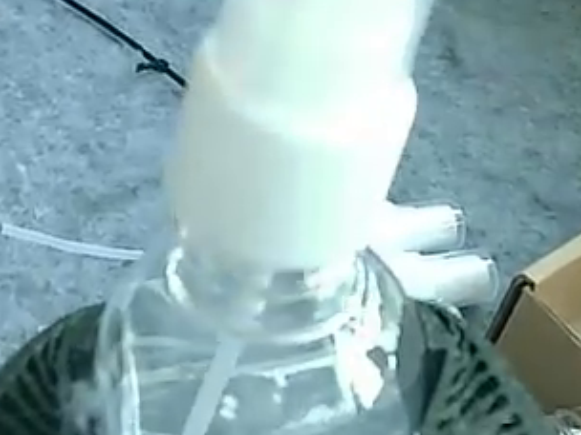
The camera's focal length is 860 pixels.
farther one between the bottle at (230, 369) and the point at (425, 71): point at (425, 71)
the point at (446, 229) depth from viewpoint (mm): 283
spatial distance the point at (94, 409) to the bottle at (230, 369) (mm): 18
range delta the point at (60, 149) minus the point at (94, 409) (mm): 190
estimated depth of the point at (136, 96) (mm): 326
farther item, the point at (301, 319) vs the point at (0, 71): point at (0, 71)
